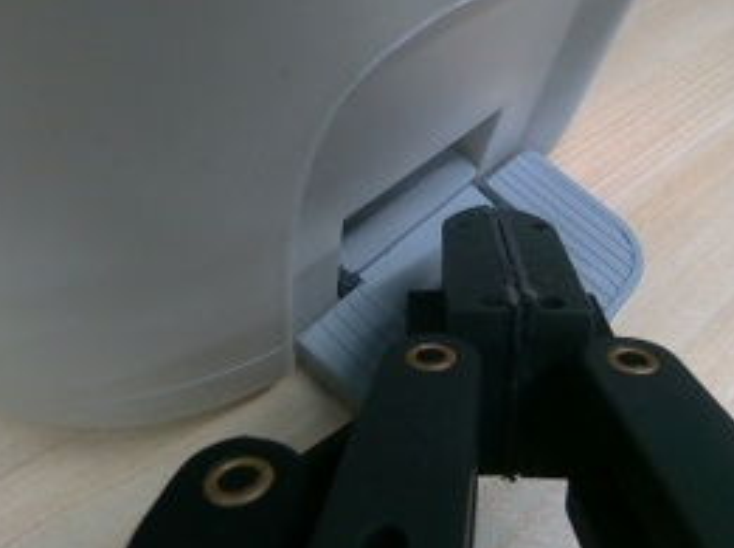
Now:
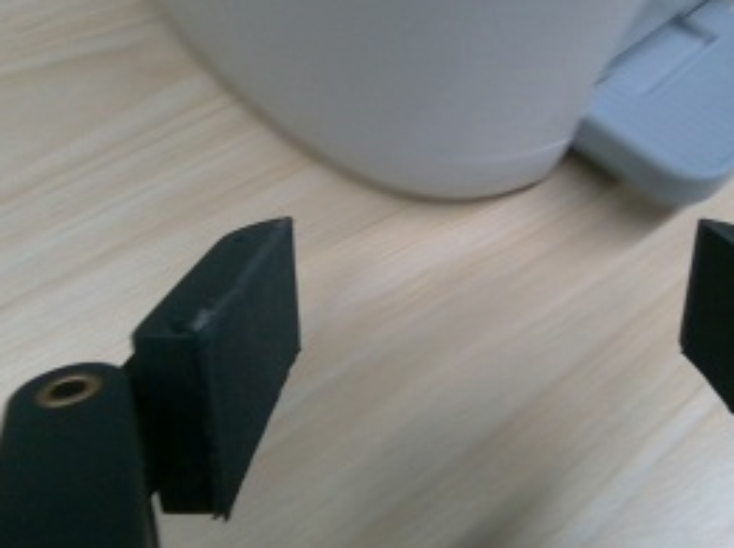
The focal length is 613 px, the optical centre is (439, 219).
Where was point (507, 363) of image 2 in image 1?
out of view
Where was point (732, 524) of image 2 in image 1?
out of view
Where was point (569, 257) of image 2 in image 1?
hidden
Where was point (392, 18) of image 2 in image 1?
out of view
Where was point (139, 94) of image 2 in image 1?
out of view
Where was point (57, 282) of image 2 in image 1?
out of view
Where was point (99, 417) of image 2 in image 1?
on the gripper
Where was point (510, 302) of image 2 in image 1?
out of view
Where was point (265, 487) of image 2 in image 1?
out of view
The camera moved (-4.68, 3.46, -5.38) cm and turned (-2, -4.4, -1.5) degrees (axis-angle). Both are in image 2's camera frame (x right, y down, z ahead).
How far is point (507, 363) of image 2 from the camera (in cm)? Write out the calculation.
Same point in image 1: out of view, so can't triangulate
Depth ≈ 14.1 cm
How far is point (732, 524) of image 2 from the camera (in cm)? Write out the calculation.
Same point in image 1: out of view, so can't triangulate
Depth ≈ 12.6 cm
